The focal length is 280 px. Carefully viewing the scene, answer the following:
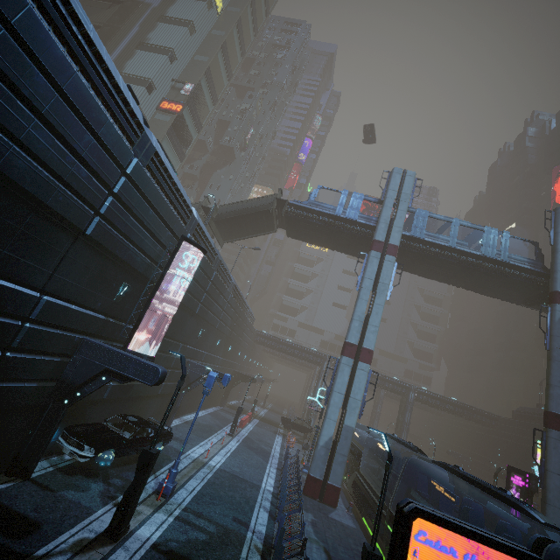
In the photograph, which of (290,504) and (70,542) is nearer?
(70,542)

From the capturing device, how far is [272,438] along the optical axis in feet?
99.3

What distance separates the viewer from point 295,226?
2812 cm

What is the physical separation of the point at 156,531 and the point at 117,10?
59656 mm

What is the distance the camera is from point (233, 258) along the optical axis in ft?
261

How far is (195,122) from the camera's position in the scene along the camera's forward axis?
41.5m

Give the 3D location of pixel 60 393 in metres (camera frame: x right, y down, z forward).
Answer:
(-8.13, 4.20, 10.39)

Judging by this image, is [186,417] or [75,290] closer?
[75,290]

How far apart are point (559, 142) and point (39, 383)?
9967 centimetres

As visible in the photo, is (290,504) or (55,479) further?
(290,504)

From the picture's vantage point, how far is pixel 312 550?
39.4ft

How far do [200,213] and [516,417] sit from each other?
50484 mm

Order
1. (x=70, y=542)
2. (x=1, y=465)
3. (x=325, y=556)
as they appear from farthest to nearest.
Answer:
(x=325, y=556), (x=1, y=465), (x=70, y=542)

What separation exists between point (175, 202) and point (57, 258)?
691 cm

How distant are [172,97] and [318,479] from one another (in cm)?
4578

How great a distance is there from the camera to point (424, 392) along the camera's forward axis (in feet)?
143

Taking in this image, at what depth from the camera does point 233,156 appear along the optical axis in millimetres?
55469

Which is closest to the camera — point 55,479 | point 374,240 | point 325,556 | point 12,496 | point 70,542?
point 70,542

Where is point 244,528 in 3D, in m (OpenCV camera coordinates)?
(-1.48, 10.42, 11.72)

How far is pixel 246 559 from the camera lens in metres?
9.91

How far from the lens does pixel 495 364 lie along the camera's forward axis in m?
63.8

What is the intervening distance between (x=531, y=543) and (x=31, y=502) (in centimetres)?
1419

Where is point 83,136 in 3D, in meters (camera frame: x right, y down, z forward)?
(-6.07, -4.42, 8.65)
